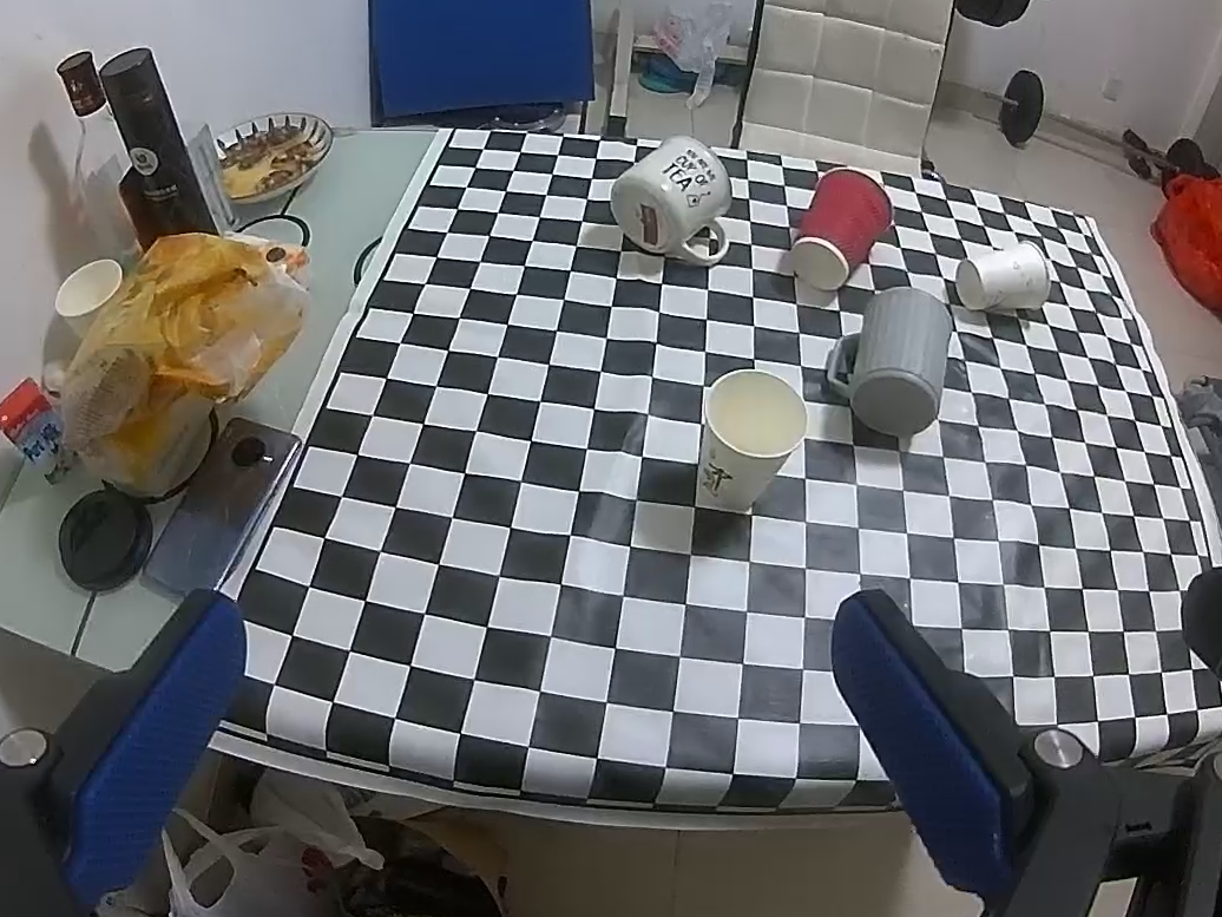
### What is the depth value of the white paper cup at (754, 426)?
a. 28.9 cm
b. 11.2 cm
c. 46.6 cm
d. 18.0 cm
c.

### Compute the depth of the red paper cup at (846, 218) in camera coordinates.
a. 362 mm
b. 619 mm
b.

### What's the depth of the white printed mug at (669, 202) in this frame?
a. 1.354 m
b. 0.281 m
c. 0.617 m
c.

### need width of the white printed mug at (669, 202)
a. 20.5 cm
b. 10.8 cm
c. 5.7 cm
b.

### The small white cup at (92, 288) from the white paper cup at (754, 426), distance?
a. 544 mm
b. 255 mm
a.

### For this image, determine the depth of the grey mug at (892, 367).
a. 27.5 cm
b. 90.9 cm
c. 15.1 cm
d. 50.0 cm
d.

